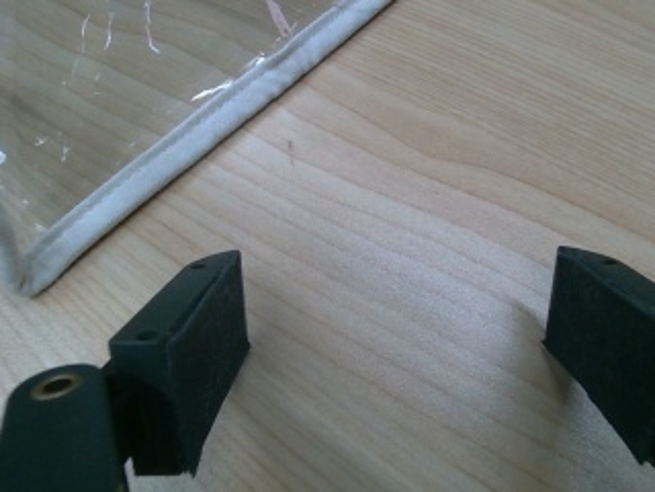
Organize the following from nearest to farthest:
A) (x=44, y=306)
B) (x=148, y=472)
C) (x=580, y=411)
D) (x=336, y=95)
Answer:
(x=148, y=472) → (x=580, y=411) → (x=44, y=306) → (x=336, y=95)

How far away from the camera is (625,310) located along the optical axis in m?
0.07

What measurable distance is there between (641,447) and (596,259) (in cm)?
3.3

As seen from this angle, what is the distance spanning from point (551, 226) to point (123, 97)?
14.6 centimetres

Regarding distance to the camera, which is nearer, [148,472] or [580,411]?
[148,472]

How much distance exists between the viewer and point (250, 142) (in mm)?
145

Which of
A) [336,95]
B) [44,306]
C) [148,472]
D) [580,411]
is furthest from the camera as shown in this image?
[336,95]

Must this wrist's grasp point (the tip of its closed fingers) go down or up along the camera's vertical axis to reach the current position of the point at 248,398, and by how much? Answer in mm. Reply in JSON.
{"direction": "down", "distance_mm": 30}

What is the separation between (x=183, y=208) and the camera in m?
0.13

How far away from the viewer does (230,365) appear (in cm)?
8.5

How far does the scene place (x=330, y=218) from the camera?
129 millimetres

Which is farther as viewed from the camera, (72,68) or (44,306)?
(72,68)

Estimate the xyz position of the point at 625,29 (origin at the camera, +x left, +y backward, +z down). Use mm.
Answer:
(-114, -161, -83)

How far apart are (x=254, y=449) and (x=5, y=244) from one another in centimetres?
8.8

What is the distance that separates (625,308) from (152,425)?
2.88 inches

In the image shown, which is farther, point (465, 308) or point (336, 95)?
point (336, 95)

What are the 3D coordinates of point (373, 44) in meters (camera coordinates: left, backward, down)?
(-0.017, -0.164, -0.075)

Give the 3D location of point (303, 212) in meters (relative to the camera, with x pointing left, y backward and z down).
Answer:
(0.007, -0.131, -0.010)

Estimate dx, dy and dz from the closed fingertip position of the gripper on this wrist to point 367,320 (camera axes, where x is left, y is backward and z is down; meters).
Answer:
(0.007, -0.002, 0.013)

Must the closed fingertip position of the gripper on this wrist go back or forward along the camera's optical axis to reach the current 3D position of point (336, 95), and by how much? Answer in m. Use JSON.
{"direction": "forward", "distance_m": 0.042}

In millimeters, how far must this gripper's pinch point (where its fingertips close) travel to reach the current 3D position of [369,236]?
18

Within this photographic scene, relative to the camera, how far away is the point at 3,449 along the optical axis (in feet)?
0.16

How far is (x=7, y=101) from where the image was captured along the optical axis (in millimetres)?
160

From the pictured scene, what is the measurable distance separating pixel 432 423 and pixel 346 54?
0.13 m

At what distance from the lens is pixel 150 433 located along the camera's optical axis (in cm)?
6.5

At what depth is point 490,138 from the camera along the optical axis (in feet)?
0.46
